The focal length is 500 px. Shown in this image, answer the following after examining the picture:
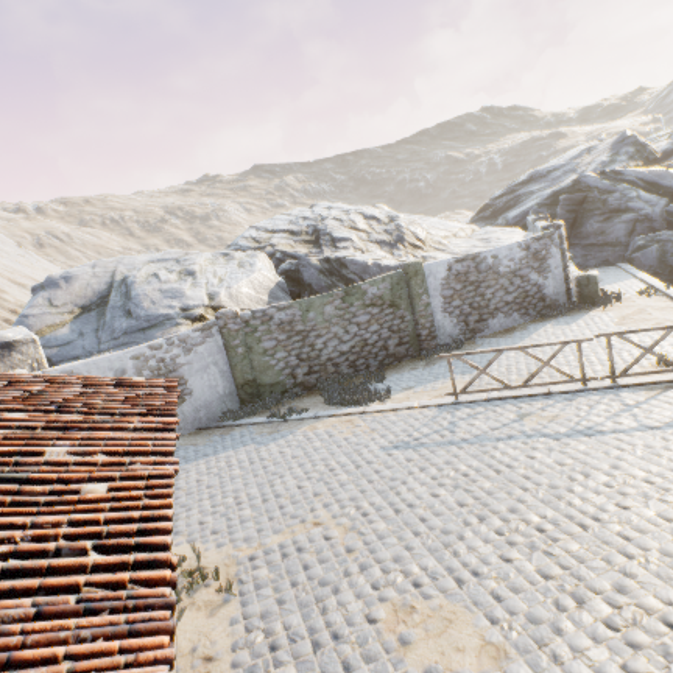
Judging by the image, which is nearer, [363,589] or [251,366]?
[363,589]

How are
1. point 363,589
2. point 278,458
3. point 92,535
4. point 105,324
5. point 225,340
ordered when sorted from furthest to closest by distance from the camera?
point 105,324
point 225,340
point 278,458
point 363,589
point 92,535

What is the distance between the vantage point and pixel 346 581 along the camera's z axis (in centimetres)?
709

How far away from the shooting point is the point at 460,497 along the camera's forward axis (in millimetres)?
8469

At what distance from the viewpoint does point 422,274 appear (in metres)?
16.8

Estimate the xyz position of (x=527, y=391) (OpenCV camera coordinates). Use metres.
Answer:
(4.55, 1.32, 12.02)

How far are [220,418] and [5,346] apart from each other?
20.5 feet

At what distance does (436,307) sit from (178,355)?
28.5 feet

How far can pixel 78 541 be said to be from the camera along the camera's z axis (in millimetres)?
3140

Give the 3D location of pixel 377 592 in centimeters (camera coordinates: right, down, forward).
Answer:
(55, 344, 674)

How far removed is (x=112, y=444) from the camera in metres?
4.75

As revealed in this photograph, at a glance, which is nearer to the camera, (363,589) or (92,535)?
(92,535)

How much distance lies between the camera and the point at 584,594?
19.6ft

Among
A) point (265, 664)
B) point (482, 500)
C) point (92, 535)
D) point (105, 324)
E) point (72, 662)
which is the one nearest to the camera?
point (72, 662)

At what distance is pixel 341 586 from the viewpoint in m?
7.02

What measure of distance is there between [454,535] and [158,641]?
604 centimetres

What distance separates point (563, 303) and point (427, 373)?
23.1 feet

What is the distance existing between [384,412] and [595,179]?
2104 cm

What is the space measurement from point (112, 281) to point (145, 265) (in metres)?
1.76

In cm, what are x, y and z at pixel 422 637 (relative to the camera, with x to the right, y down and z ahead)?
(100, 352, 587)

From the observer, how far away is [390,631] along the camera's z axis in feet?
19.9

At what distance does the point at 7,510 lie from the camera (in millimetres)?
3328

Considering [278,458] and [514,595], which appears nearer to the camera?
[514,595]
